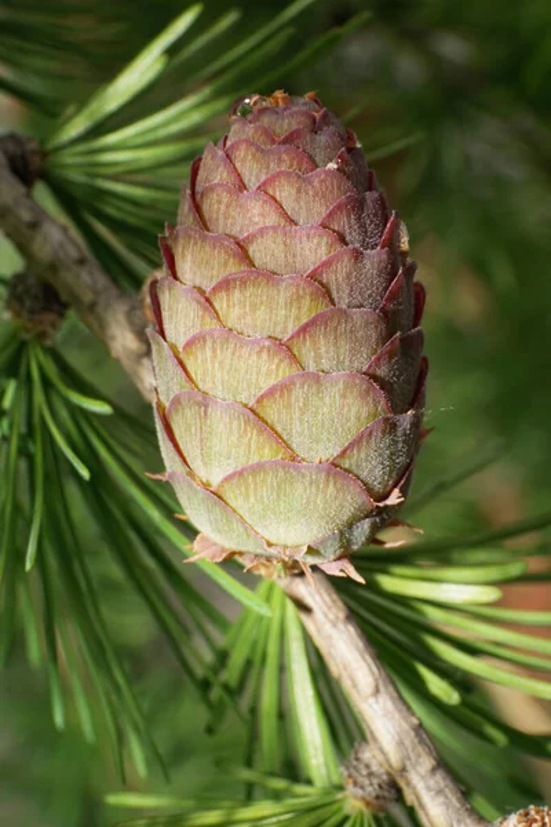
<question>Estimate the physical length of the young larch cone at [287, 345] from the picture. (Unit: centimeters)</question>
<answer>3.0</answer>
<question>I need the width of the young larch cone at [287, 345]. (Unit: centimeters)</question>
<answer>1.6</answer>
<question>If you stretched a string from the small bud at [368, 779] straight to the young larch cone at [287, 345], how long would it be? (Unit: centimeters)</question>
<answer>3.5</answer>
